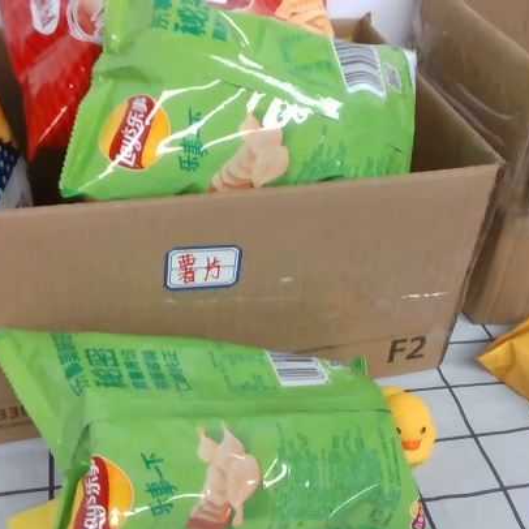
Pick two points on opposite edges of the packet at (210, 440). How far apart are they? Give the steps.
True span ≈ 16.4 cm
Edge pixels: (55, 459), (391, 420)
Span in the image = √((391 − 55)² + (459 − 420)²) = 338 px
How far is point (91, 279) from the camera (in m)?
0.38
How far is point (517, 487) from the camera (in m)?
0.45
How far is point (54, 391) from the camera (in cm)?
35.1
